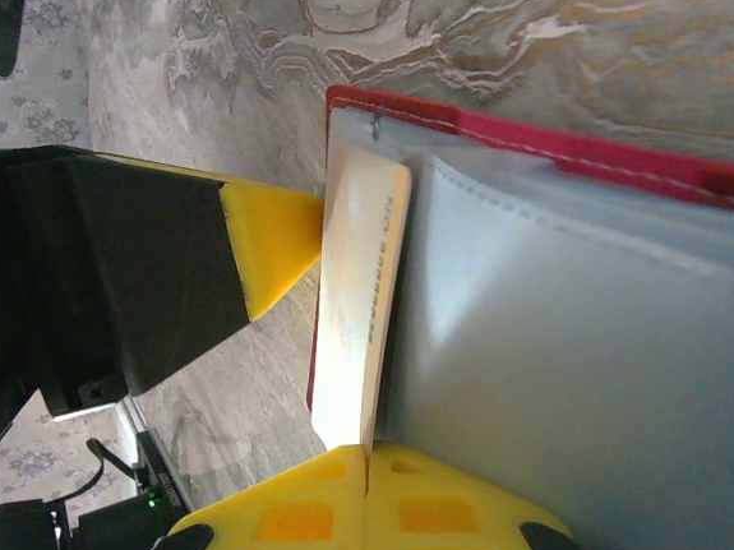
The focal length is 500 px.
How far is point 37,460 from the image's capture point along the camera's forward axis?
61.2cm

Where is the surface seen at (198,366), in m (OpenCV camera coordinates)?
(-0.098, 0.053, 0.287)

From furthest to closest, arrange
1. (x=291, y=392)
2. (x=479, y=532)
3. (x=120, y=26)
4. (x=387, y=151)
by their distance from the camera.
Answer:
(x=120, y=26) > (x=291, y=392) > (x=387, y=151) > (x=479, y=532)

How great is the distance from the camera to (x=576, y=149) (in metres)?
0.08

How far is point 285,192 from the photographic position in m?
0.13

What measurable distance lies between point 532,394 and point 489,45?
0.07m

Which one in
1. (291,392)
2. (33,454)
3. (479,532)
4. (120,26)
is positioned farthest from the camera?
(33,454)

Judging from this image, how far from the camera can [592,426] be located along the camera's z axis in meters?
0.07

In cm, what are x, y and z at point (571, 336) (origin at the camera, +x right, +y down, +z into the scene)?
(3.0, 0.9, 7.4)

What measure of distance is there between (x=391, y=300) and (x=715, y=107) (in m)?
0.06

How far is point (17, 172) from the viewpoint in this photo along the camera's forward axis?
0.11m

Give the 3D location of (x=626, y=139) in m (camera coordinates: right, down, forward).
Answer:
(0.040, -0.021, 0.076)

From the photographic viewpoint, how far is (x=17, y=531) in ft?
1.05

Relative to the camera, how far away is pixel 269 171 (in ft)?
0.59

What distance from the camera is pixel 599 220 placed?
71 mm

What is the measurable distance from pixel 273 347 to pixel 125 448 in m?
0.45

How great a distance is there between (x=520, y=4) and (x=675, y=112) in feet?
0.12

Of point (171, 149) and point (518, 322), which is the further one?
point (171, 149)

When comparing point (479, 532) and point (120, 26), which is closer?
point (479, 532)

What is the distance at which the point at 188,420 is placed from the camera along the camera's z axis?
1.060ft

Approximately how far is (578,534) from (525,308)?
0.04 m

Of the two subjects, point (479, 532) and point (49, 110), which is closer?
point (479, 532)

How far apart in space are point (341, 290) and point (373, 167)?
1.25 inches
